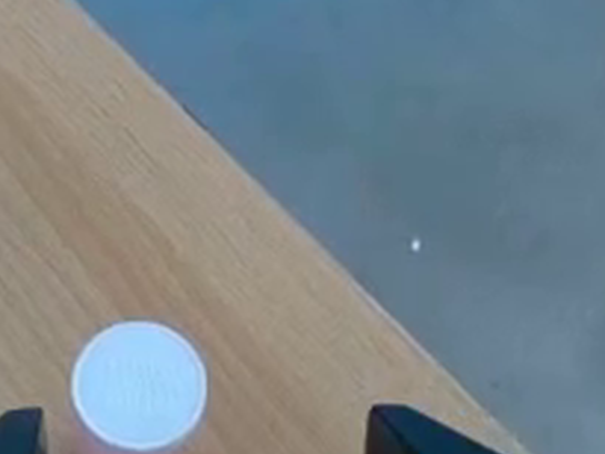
Quick one: depth of the spot at [455, 328]?
a) 90.6cm b) 59.8cm c) 137.3cm d) 39.5cm
c
How far back from the lens is the spot at [69, 116]?
a) 27.6cm b) 50.2cm
a
Estimate depth: the spot at [337, 355].
a) 25.9cm b) 18.0cm
a
What's the camera's distance to the spot at [160, 243]?
a) 26.3cm b) 13.0cm c) 6.4cm
a
